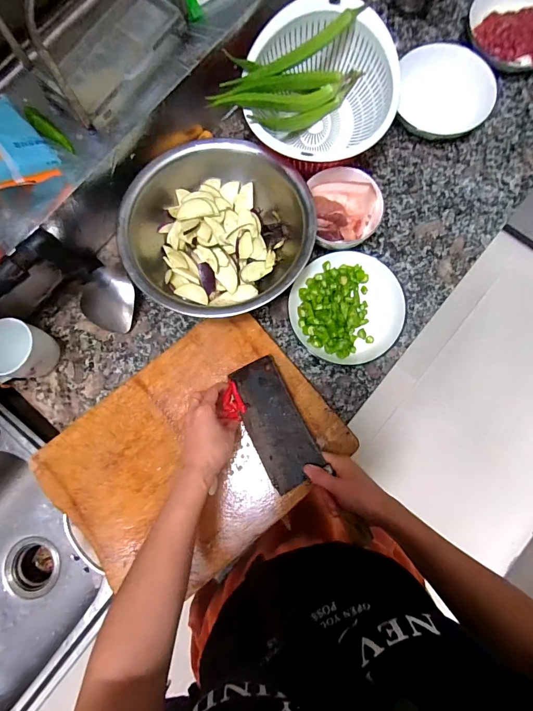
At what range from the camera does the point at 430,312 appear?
0.570 meters

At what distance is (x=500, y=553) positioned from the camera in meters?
1.158

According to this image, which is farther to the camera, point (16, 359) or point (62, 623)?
point (62, 623)

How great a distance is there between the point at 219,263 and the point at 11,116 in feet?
1.038

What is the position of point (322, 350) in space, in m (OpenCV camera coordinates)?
(0.085, -0.008, 0.550)

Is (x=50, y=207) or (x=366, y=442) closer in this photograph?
(x=50, y=207)

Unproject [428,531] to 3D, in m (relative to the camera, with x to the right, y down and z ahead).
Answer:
(0.182, 0.198, 0.409)

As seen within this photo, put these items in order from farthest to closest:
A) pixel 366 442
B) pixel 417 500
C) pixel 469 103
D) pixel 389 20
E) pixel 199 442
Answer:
pixel 366 442, pixel 417 500, pixel 389 20, pixel 469 103, pixel 199 442

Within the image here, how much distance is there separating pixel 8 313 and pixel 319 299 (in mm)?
504

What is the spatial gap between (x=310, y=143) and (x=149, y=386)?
474 millimetres

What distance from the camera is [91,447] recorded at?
0.533 meters

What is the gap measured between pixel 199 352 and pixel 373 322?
270 millimetres

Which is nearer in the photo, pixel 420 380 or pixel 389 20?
pixel 389 20

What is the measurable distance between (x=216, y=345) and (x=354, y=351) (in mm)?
209

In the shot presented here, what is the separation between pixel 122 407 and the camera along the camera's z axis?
53.6 cm

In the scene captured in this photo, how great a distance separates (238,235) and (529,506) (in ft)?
4.152

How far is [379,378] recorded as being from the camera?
555mm

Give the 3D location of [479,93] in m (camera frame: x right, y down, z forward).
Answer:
(0.346, -0.426, 0.591)

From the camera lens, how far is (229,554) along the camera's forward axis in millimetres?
505

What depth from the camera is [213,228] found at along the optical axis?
21.64 inches

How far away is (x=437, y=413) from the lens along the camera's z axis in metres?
1.338

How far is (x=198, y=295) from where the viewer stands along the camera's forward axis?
21.15 inches

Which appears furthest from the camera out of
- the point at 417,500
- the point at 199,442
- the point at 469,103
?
the point at 417,500
